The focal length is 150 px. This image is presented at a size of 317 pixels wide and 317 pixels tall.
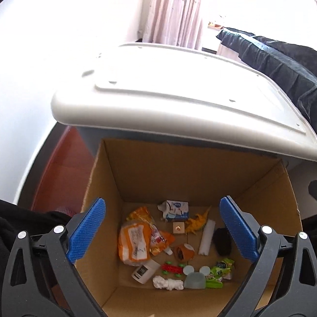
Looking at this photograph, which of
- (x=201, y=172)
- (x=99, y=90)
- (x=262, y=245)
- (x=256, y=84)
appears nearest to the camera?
(x=262, y=245)

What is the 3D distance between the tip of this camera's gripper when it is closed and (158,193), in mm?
264

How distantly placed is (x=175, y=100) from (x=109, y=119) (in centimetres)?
10.6

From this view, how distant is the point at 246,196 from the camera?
1.184 feet

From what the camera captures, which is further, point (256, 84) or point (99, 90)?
point (256, 84)

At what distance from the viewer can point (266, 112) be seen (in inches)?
9.96

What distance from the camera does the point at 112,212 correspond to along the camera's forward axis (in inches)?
12.09

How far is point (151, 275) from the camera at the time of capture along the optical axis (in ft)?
1.05

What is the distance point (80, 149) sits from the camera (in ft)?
1.90

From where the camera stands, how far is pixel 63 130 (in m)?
0.60

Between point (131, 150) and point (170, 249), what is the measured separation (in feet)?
1.07

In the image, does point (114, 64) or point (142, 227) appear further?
point (142, 227)

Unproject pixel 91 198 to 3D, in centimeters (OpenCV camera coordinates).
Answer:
(-9.0, 5.4, 18.1)

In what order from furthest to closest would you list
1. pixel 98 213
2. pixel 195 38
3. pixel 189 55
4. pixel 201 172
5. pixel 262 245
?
pixel 195 38
pixel 189 55
pixel 201 172
pixel 98 213
pixel 262 245

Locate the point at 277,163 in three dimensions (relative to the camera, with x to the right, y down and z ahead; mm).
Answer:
(259, 11, 253)

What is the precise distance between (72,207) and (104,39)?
1044 millimetres

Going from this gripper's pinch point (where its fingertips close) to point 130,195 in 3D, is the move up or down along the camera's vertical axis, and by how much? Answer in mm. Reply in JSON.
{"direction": "down", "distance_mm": 70}

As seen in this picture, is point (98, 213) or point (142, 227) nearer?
point (98, 213)

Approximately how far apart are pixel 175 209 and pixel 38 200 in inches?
20.06

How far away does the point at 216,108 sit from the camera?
0.23 meters

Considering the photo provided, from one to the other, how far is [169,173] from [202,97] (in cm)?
16.0

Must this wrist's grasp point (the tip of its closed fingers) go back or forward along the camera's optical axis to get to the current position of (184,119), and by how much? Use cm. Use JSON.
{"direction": "forward", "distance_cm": 5.9}

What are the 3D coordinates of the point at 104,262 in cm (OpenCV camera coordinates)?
(-10.5, 19.8, 22.3)

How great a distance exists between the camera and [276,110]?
0.28 m

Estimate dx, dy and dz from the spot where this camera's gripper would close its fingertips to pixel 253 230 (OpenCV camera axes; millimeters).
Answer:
(49, 6, -66)

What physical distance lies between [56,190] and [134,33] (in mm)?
1839

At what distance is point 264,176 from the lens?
0.968 feet
